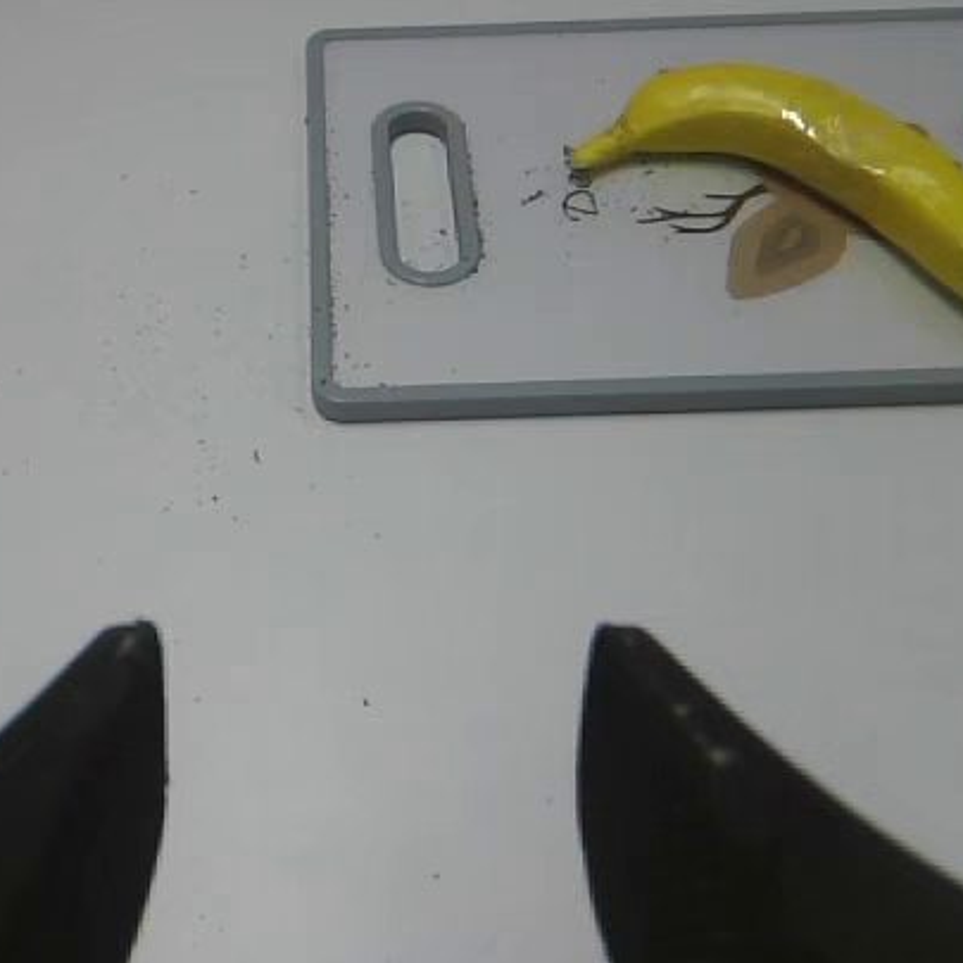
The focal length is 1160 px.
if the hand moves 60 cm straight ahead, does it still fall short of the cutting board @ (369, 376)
No
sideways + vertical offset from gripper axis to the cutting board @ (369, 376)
0.3 cm to the right, then 6.6 cm down
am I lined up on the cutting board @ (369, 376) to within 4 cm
No
